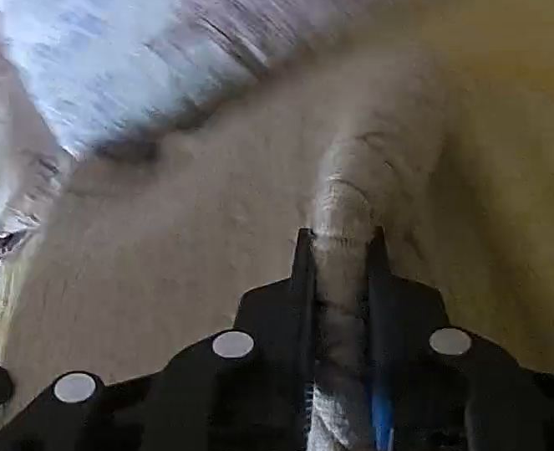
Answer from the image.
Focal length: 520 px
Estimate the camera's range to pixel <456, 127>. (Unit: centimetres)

18.6 centimetres

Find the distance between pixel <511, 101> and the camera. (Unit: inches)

6.8 inches

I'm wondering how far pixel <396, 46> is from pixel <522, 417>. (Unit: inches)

7.8 inches

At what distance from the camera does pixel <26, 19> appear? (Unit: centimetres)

29.2 centimetres

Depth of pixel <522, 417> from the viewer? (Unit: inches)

2.6 inches

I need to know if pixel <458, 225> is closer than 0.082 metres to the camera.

nope

